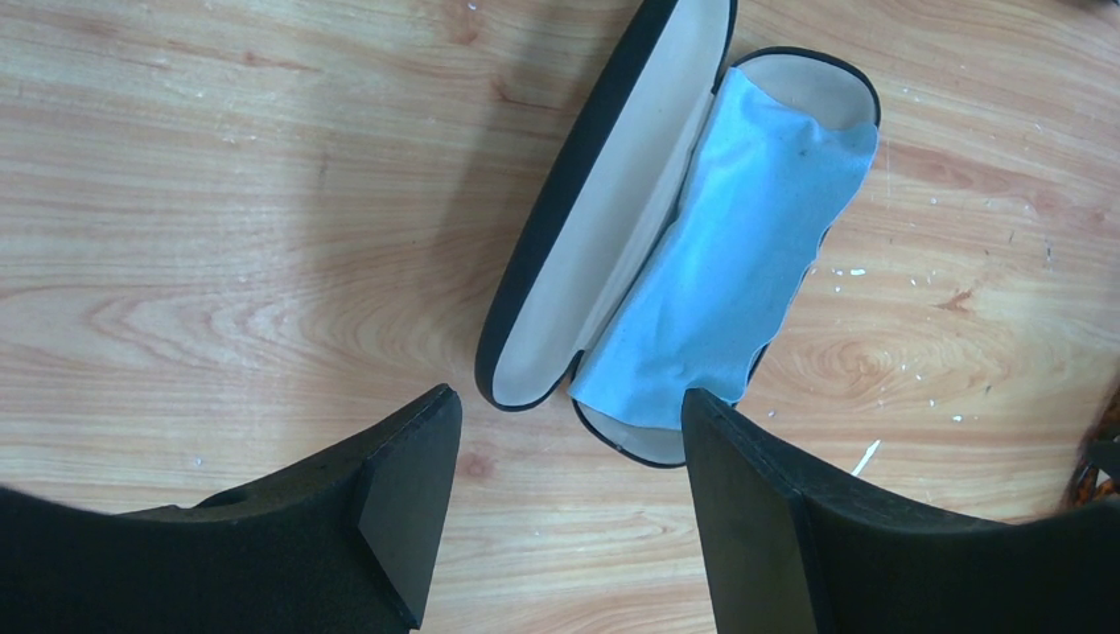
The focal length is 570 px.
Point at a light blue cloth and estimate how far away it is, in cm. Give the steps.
Pixel: (779, 168)
Edges: (644, 427), (802, 113)
Size in pixels = √((802 - 644)² + (427 - 113)²) = 352 px
True size ≈ 13.1 cm
Depth = focal length × true size / size in pixels = 570 × 13.1 / 352 = 21.2 cm
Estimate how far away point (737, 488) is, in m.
0.099
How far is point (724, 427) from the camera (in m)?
0.111
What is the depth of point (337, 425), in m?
0.205
